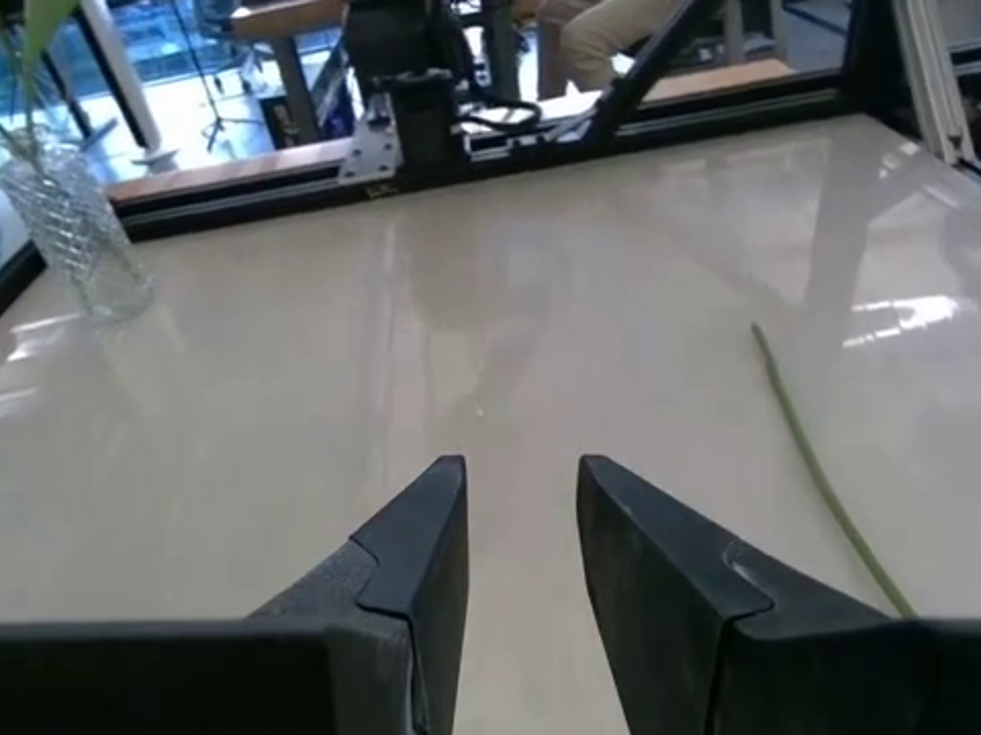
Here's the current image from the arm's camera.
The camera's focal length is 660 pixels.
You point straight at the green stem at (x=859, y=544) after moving 136mm to the right and 85mm down.
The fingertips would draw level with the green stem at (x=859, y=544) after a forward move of 109mm.
